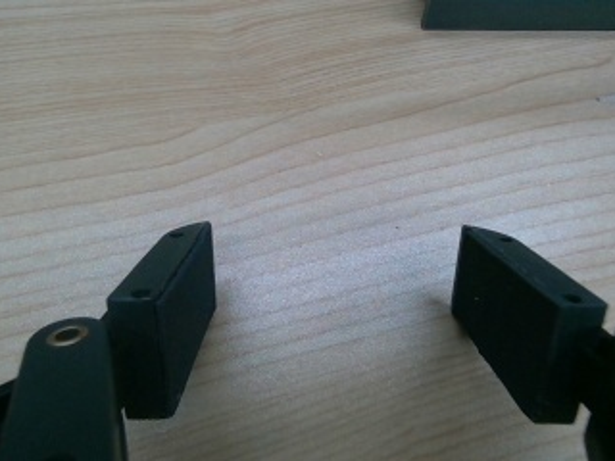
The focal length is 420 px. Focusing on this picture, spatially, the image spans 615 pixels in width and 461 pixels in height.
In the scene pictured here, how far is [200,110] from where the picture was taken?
142 mm

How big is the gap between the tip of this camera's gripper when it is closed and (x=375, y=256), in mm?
13

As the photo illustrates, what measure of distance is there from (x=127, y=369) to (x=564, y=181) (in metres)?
0.13

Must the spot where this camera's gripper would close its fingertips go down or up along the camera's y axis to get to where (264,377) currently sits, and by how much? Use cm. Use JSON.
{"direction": "down", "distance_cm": 2.8}

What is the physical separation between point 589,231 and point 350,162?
0.241 ft

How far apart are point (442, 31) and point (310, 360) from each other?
13.9 cm

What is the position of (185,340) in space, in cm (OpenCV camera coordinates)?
(-2.2, 2.0, 7.5)

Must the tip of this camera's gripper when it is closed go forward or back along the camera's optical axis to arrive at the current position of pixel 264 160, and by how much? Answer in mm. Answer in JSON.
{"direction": "forward", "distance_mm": 19}

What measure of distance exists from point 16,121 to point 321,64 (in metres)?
0.11

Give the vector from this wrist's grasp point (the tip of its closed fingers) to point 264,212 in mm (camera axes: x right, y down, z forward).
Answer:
(-19, -13, 10)

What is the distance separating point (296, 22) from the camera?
6.58 inches

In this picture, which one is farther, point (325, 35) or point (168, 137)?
point (325, 35)

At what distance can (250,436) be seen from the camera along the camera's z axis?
94 mm

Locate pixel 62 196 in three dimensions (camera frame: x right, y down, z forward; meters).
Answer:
(-0.074, -0.010, 0.123)

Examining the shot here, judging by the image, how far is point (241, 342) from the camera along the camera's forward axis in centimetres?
10.5

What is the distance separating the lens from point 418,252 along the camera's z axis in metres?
0.12

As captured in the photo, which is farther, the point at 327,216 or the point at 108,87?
the point at 108,87

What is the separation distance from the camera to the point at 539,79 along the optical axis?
0.511ft

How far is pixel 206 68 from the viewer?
0.500ft

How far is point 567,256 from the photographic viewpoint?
0.12 meters

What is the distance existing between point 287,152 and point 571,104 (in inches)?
4.08

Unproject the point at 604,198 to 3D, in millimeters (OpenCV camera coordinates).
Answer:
(92, -10, 131)

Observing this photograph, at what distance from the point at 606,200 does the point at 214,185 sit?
12.1cm

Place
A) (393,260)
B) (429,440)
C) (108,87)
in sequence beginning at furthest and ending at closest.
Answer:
1. (108,87)
2. (393,260)
3. (429,440)

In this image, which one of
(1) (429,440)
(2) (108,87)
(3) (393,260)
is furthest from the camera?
(2) (108,87)

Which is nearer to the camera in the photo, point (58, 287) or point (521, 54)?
point (58, 287)

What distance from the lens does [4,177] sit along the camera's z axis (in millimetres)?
125
